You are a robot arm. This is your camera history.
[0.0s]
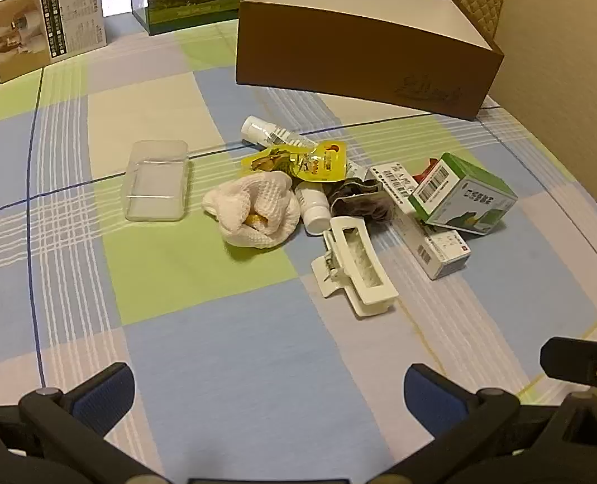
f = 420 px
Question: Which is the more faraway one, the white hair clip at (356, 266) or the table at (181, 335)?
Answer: The white hair clip.

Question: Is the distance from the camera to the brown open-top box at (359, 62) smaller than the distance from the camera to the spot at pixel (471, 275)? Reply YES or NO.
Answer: NO.

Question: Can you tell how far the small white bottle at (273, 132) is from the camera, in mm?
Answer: 426 mm.

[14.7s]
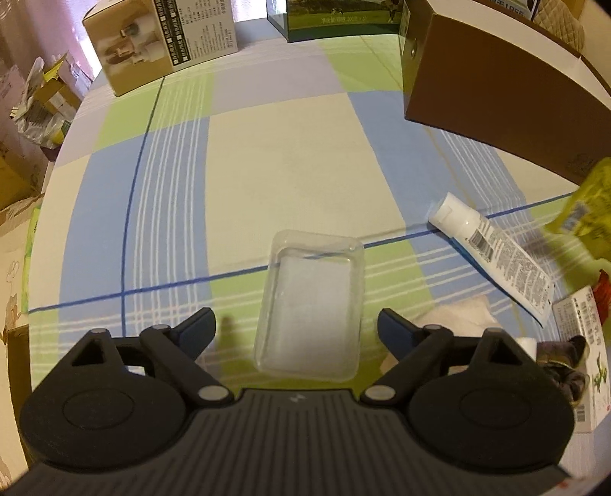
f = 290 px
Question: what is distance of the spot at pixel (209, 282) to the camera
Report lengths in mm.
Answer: 187 mm.

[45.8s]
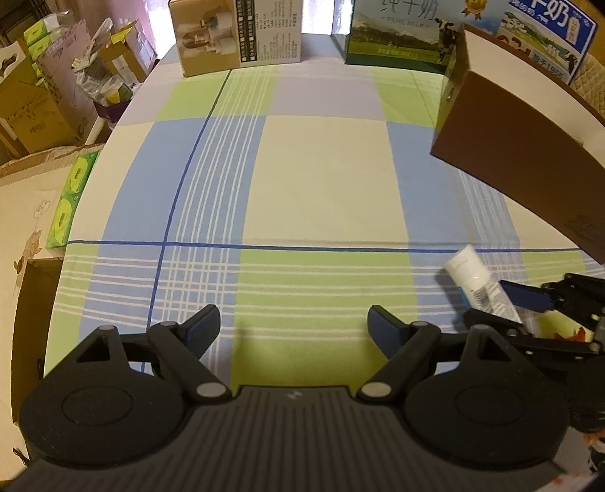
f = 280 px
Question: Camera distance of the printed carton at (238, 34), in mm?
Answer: 310 mm.

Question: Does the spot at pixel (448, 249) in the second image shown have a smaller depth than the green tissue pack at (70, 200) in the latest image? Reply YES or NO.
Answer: YES.

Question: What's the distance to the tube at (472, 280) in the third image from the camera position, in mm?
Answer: 185 mm.

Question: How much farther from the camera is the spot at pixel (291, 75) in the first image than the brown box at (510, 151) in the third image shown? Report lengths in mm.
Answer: 283 mm.

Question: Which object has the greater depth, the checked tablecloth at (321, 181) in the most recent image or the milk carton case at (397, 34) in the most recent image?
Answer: The milk carton case.

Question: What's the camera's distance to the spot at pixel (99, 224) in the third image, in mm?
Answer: 241 mm.

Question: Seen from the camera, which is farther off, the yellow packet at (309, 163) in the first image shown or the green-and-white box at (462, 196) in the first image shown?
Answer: The yellow packet.

